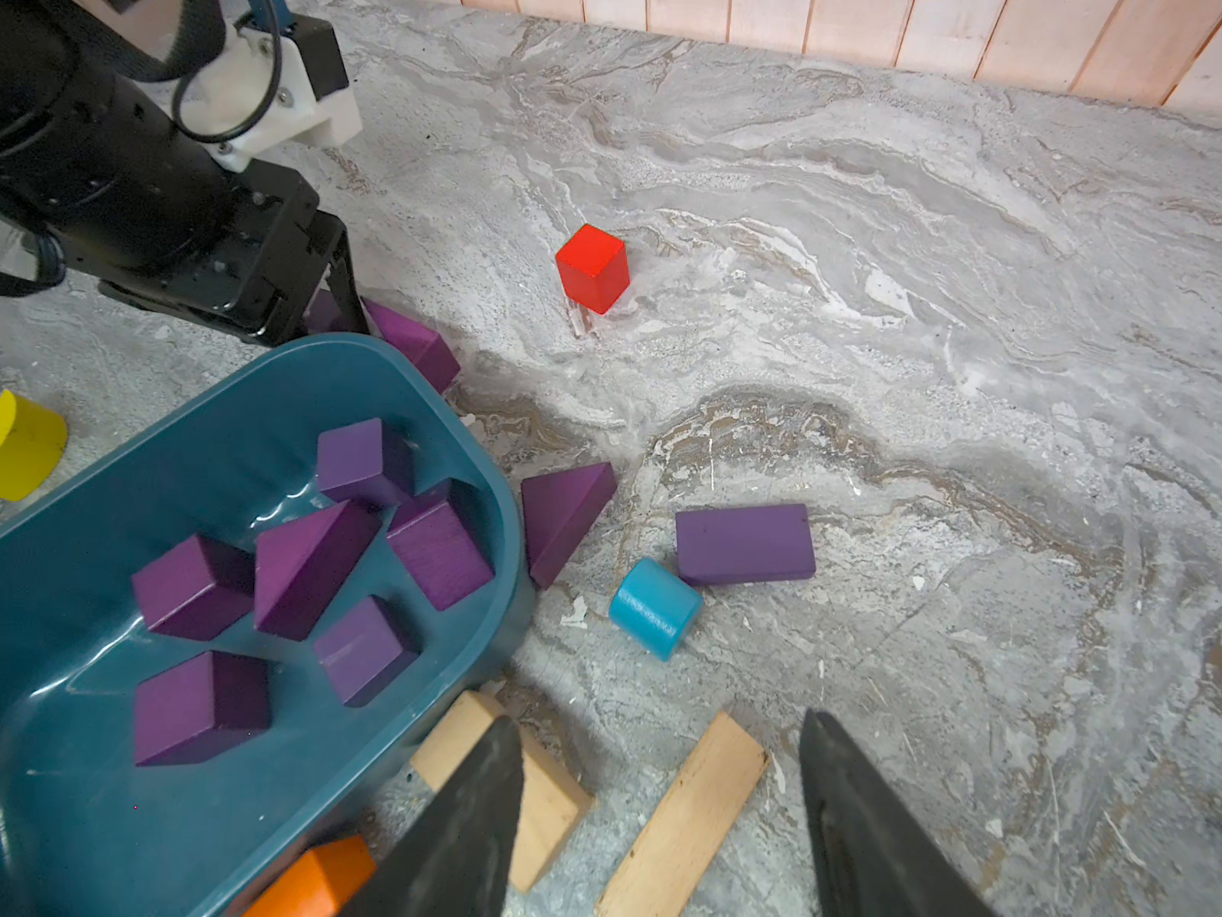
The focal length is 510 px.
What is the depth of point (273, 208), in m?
0.215
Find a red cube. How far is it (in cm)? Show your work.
Location: (592, 256)
Endpoints: (569, 297), (618, 239)
Size in the image = √((618 − 569)² + (297 − 239)²) = 76 px
Real size ≈ 4.3 cm
Depth = focal length × real size ÷ size in the image = 510 × 4.3 ÷ 76 = 28.9 cm
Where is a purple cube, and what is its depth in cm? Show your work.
Location: (200, 704)
Endpoints: (196, 656), (204, 760)
Size in the image = √((204 − 196)² + (760 − 656)²) = 104 px
Real size ≈ 4.0 cm
Depth = focal length × real size ÷ size in the image = 510 × 4.0 ÷ 104 = 19.6 cm
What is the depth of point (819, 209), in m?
0.340
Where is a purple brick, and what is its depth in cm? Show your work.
Location: (754, 542)
Endpoints: (677, 549), (811, 540)
Size in the image = √((811 − 677)² + (549 − 540)²) = 134 px
Real size ≈ 6.0 cm
Depth = focal length × real size ÷ size in the image = 510 × 6.0 ÷ 134 = 22.8 cm
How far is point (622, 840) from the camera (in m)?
0.197
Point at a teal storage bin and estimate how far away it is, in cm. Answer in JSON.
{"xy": [93, 835], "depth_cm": 20.7}
